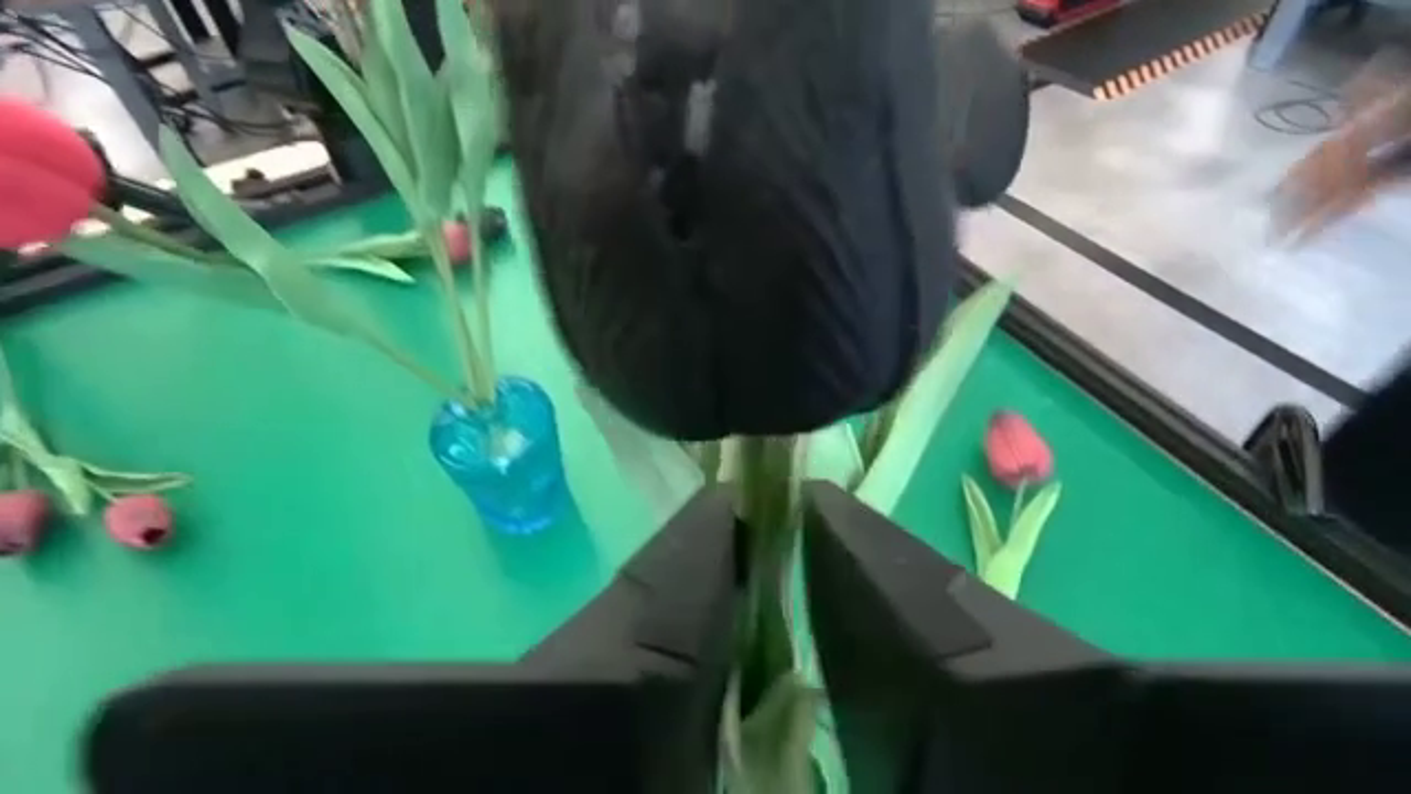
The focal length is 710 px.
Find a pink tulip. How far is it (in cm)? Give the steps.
Location: (1017, 451)
Edge pixels: (1004, 410), (1027, 481)
Size in the image = √((1027 - 1004)² + (481 - 410)²) = 75 px
Actual size ≈ 4.6 cm
Depth = focal length · actual size / size in the image = 710 · 4.6 / 75 = 43.5 cm
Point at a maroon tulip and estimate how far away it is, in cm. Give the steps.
Location: (23, 503)
Edge pixels: (25, 490), (25, 552)
Size in the image = 552 - 490 = 62 px
Actual size ≈ 4.1 cm
Depth = focal length · actual size / size in the image = 710 · 4.1 / 62 = 47.0 cm
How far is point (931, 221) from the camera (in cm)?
7.2
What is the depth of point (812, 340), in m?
0.071
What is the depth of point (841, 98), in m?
0.063
